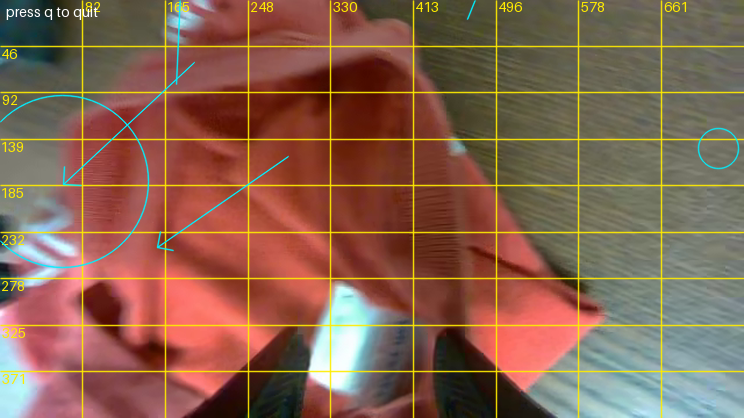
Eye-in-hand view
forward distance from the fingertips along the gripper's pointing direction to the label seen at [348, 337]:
23 mm.
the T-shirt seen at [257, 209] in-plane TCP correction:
38 mm left, 17 mm up.
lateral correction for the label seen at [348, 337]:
7 mm left.
